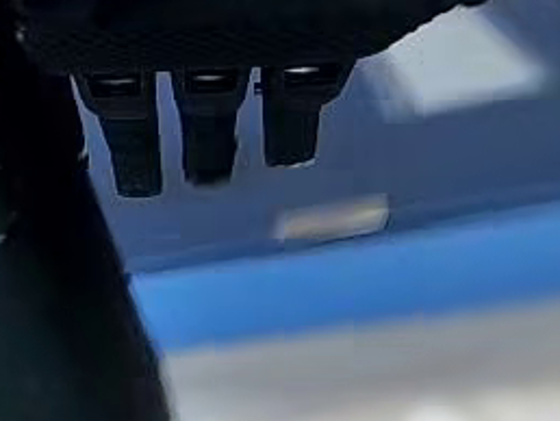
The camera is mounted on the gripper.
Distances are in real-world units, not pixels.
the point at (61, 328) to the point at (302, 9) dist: 4 centimetres
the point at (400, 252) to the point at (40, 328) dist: 16 centimetres
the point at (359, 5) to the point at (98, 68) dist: 3 centimetres
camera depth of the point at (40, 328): 6 centimetres
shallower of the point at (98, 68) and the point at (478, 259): The point at (98, 68)
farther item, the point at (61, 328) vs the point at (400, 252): The point at (400, 252)
